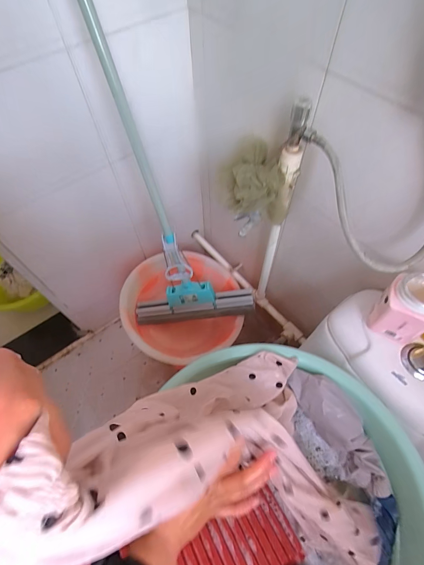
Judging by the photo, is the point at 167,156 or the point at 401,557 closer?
the point at 401,557

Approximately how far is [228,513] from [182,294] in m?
0.577

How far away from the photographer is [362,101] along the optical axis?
0.490 metres

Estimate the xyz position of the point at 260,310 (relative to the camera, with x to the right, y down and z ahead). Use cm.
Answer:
(21.1, 12.5, 126.8)

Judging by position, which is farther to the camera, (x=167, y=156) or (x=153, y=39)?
(x=167, y=156)

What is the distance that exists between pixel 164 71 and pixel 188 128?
21.7 cm

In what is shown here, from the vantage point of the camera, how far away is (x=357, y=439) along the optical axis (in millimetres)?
485

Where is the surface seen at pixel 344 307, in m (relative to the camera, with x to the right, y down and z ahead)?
(0.278, 0.053, 0.618)

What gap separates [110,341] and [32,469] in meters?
1.148

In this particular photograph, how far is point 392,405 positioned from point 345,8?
0.611 meters

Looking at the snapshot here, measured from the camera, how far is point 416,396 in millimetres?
503

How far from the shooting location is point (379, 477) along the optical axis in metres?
0.472

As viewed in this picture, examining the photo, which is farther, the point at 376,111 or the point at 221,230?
the point at 221,230

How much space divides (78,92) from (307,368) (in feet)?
2.372

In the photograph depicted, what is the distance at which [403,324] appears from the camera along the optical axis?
0.498m

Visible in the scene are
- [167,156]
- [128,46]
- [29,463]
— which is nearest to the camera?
[29,463]

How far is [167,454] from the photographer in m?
0.191

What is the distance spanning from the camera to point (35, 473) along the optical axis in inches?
4.90

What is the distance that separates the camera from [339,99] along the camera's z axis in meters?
0.498

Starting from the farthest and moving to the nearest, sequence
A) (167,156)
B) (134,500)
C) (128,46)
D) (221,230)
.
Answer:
(221,230), (167,156), (128,46), (134,500)

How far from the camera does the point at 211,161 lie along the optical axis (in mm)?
979

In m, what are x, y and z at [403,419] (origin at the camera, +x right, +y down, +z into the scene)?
(0.331, 0.238, 0.505)

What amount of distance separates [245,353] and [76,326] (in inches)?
35.31
